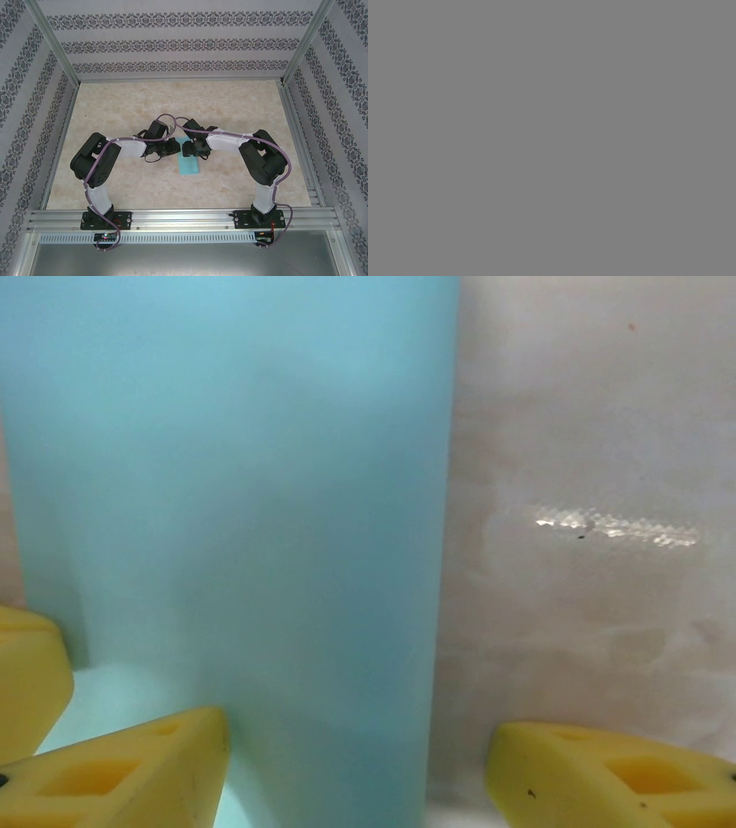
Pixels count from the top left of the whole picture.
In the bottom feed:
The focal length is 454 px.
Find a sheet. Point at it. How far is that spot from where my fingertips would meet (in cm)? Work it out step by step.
Where the fingertips would meet: at (371, 727), depth ≈ 9.3 cm
Sheet: at (231, 483), depth ≈ 7.6 cm
Ahead = object depth − fingertip depth = 7.6 − 9.3 = -1.7 cm
Right of the fingertips ≈ -2.4 cm
Down from the fingertips ≈ -4.8 cm
Total distance = √(ahead² + right² + down²) = √((-1.7)² + (-2.4)² + (-4.8)²) = 5.6 cm
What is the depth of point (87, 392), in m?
0.076
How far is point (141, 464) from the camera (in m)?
0.077
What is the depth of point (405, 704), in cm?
8.1
